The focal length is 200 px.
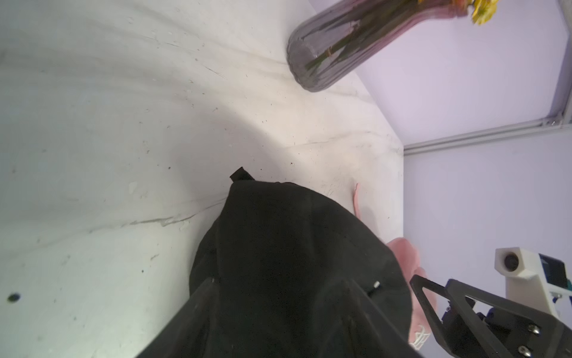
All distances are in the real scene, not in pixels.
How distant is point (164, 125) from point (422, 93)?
66.2cm

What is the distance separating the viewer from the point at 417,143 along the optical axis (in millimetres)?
780

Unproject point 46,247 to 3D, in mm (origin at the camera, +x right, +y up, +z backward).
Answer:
(-160, -45, -135)

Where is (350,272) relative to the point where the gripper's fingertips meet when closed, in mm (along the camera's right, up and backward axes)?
(39, -2, -20)

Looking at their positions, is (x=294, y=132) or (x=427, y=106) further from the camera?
(x=427, y=106)

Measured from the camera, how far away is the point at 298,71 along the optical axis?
1.106 feet

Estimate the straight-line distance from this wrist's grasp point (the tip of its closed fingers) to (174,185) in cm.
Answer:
15.1

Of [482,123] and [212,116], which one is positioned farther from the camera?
[482,123]

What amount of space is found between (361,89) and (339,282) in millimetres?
546

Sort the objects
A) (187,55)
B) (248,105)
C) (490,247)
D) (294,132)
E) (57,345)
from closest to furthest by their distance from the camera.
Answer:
(57,345) < (187,55) < (248,105) < (294,132) < (490,247)

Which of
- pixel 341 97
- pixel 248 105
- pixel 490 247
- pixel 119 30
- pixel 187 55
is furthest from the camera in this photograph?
pixel 490 247

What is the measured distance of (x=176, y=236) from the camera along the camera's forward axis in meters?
0.19

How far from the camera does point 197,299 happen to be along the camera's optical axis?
0.08m

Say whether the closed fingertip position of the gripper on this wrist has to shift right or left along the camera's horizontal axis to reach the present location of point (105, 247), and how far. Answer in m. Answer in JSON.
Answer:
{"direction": "left", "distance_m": 0.138}

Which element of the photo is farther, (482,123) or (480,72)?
(482,123)

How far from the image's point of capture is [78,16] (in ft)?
0.52

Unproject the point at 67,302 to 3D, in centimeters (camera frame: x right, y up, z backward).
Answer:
(-15.0, -8.3, -13.9)

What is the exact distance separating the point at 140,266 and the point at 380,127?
66.7 cm

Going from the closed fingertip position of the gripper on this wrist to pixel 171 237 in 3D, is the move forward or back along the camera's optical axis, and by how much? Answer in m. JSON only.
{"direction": "forward", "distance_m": 0.094}

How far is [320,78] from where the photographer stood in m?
0.34

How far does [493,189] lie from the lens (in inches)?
24.34

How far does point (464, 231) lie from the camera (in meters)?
0.63

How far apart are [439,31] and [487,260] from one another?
1.963 feet

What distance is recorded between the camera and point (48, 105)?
0.464 ft

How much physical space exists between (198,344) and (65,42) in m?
0.22

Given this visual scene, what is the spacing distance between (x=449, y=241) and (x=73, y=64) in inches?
35.78

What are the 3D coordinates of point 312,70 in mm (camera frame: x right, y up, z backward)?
(49, 163, -330)
